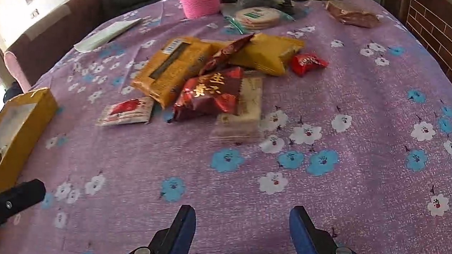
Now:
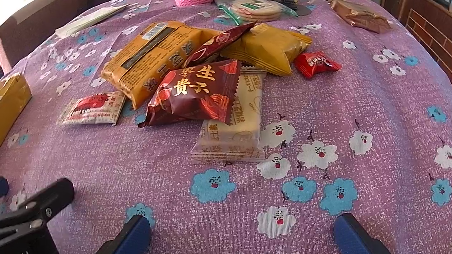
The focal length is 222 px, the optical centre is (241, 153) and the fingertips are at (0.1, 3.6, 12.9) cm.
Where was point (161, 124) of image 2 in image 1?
[185, 119]
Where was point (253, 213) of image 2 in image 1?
[256, 178]
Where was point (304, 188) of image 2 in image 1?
[295, 159]
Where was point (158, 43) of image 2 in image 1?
[177, 57]
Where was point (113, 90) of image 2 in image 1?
[142, 96]
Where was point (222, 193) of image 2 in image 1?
[233, 165]
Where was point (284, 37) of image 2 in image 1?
[278, 44]
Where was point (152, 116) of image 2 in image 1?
[178, 114]
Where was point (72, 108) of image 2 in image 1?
[109, 113]
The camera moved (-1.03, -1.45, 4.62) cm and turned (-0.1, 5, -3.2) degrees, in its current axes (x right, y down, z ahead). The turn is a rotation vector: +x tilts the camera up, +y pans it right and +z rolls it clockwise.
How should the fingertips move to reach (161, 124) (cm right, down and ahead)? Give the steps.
In image 1: (185, 119)
Lens distortion: small
With the camera's turn undone = (185, 119) rotated by (0.1, -5, 3.2) degrees = (166, 114)
Disparity in y = 114 − 124 = -10 px
Pixels from centre = 114 − 153 = -39 px
Depth = (focal length × move down − pixels from centre × move ahead) ÷ disparity = (222 × (-1.45) − (-39) × 4.62) ÷ (-10) = (-321.9 − (-180.18)) ÷ (-10) = -141.72 ÷ (-10) = 14.2 cm
Right of the camera ≈ -5.4 cm
Down from the camera ≈ -2.0 cm
From the fingertips = (right, down, depth) − fingertips = (-5.4, -2.0, 14.2) − (0.1, 3.6, 12.9) = (-5.5, -5.6, 1.3) cm
Between the fingers? no
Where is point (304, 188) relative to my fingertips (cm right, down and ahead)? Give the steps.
In image 1: (295, 159)
Lens distortion: small
With the camera's turn undone = (295, 159) rotated by (0.1, -5, 3.2) degrees = (274, 161)
Disparity in x = 274 − 304 = -30 px
Pixels from centre = 274 − 241 = 33 px
Depth = (focal length × move right − pixels from centre × move ahead) ÷ disparity = (222 × (-1.03) − 33 × 4.62) ÷ (-30) = (-228.66 − 152.46) ÷ (-30) = -381.12 ÷ (-30) = 12.7 cm
Right of the camera ≈ 3.8 cm
Down from the camera ≈ 2.1 cm
From the fingertips = (right, down, depth) − fingertips = (3.8, 2.1, 12.7) − (0.1, 3.6, 12.9) = (3.7, -1.5, -0.2) cm
Between the fingers? maybe
